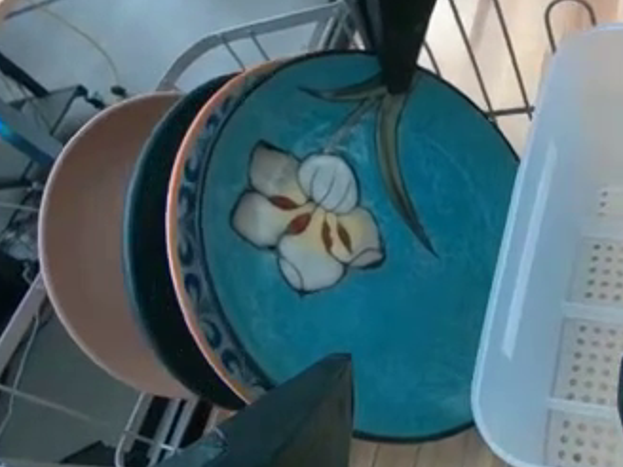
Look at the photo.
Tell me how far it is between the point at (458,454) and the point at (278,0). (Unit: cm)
268.9 centimetres.

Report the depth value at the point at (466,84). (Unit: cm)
51.0 centimetres.

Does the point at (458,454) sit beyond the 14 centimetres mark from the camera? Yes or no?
Yes.

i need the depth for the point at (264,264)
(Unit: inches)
12.4 inches.

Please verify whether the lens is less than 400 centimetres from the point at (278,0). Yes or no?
Yes.

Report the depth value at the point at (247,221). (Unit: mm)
316 millimetres.

